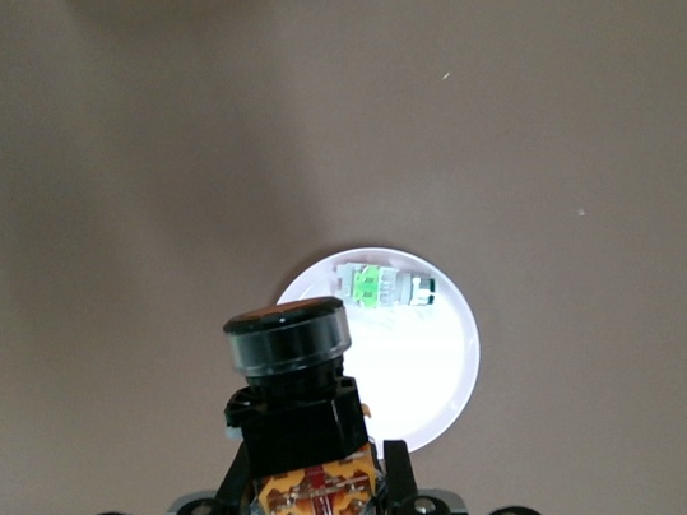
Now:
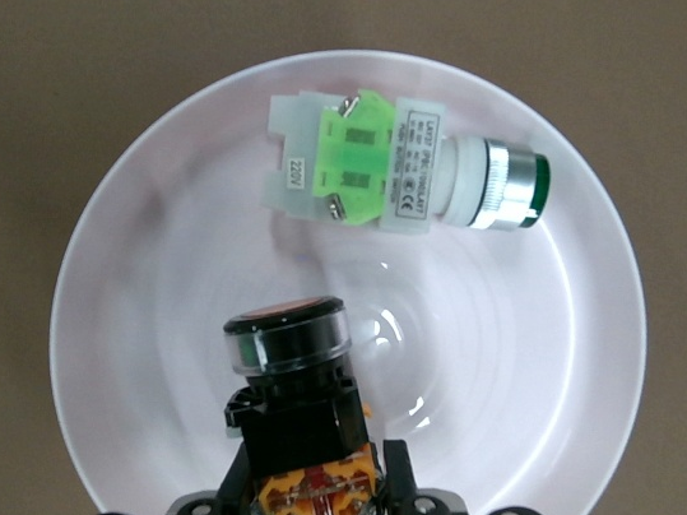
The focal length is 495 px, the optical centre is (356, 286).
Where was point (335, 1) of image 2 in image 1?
[358, 222]
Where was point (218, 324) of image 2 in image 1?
hidden
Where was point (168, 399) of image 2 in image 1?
hidden
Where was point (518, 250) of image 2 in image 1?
[431, 311]
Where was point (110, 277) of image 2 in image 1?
hidden
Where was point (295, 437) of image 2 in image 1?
moved
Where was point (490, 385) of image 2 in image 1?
[424, 364]
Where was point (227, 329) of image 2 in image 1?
moved
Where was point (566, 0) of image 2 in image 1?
[446, 214]
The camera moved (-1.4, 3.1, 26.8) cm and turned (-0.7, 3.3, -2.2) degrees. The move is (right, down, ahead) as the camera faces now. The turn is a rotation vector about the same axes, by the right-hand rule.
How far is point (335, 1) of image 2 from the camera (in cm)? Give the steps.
Same point in image 1: (358, 222)
Lens distortion: small
Corrected for the turn = (358, 222) rotated by (0.7, -3.3, 2.2) degrees = (332, 215)
Disparity in y = 215 − 1 = 214 px
Pixels from centre = 215 − 286 = -71 px
Depth = (focal length × move down − pixels from centre × move ahead) / disparity = (495 × 3.1 − (-71) × 26.8) / 214 = (1534.5 − (-1902.8)) / 214 = 3437.3 / 214 = 16.1 cm
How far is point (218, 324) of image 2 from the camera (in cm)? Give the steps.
Same point in image 1: hidden, so can't triangulate
Depth by eye ≈ 16.3 cm
